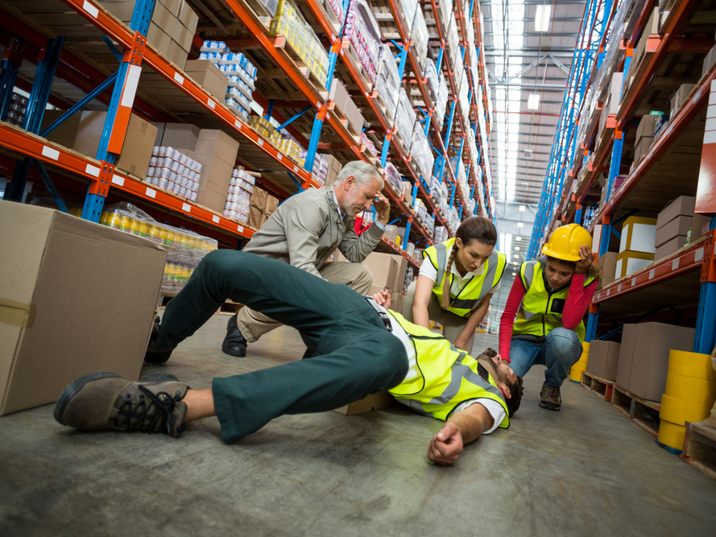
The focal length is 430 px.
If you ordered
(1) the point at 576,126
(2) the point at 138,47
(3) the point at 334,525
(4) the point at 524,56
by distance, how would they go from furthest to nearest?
(4) the point at 524,56 → (1) the point at 576,126 → (2) the point at 138,47 → (3) the point at 334,525

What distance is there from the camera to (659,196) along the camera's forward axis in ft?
15.1

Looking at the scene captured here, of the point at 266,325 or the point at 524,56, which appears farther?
the point at 524,56

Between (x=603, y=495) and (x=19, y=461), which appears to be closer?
(x=19, y=461)

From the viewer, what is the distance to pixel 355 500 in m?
1.03

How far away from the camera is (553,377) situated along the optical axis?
294 cm

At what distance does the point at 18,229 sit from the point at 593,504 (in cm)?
184

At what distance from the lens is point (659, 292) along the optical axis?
12.4 ft

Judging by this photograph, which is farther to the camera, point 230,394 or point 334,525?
point 230,394

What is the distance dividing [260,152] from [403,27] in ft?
11.4

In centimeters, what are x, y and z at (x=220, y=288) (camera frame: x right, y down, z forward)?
(-46, 7, 145)

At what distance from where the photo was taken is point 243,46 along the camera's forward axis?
4681 mm

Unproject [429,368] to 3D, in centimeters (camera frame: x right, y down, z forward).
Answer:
(28, 38, 164)

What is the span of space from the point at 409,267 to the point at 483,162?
357 inches

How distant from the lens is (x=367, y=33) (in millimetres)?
6080

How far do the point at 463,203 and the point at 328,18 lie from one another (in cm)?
1140

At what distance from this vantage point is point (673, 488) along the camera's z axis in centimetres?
155

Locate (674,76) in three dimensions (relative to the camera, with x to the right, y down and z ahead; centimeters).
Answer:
(331, -201, 445)

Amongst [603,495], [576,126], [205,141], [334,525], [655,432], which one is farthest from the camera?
[576,126]

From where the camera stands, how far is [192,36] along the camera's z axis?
3.64 m

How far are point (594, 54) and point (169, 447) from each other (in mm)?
12215

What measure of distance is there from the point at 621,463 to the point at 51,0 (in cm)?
431

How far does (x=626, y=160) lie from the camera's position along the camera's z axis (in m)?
6.53
